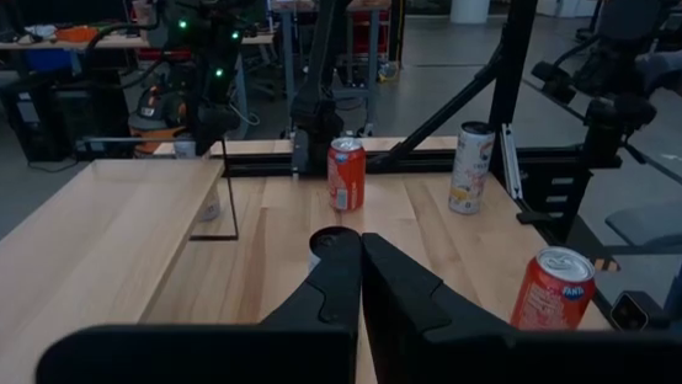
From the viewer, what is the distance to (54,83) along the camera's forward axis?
271.8cm

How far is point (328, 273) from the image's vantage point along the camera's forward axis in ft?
0.26

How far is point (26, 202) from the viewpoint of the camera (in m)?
2.37

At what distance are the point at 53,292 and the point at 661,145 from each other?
3.73m

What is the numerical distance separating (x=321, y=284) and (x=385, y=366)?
22 millimetres

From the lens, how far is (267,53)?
3588 mm

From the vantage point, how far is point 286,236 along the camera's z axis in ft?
2.17

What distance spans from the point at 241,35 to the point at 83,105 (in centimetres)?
268.0

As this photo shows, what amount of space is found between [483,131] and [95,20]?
4.20 meters

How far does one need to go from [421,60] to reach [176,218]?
474.4 centimetres

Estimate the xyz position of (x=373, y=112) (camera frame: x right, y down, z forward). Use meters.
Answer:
(0.259, -0.637, 3.198)

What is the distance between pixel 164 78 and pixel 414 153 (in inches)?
20.93

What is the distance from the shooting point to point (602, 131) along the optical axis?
2.748 feet

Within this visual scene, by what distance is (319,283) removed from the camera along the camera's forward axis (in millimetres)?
74

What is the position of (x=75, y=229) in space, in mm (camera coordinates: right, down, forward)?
(-293, 42, 430)

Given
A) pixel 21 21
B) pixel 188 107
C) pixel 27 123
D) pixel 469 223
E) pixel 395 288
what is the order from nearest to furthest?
pixel 395 288 < pixel 188 107 < pixel 469 223 < pixel 27 123 < pixel 21 21

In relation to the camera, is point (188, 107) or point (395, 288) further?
point (188, 107)

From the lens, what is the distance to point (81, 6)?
3.58 m

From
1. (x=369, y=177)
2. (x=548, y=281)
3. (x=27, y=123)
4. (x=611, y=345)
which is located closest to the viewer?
(x=611, y=345)

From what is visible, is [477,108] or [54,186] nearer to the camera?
[54,186]

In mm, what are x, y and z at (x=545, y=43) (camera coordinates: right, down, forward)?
(2585, -1873, 5030)

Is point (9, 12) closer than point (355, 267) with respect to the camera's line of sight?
No

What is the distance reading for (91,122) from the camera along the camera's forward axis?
273.2 centimetres
